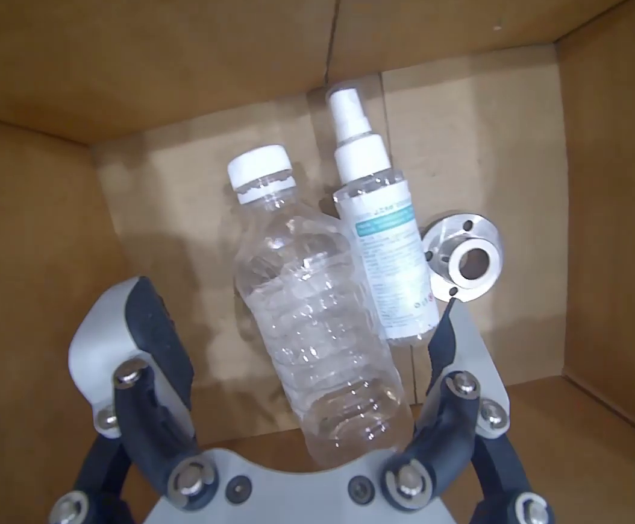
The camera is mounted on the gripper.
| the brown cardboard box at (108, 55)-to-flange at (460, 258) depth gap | 7.5 cm |
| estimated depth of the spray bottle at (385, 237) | 15.1 cm |
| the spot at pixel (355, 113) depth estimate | 15.2 cm |
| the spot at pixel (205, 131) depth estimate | 17.0 cm |
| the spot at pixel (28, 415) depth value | 10.2 cm |
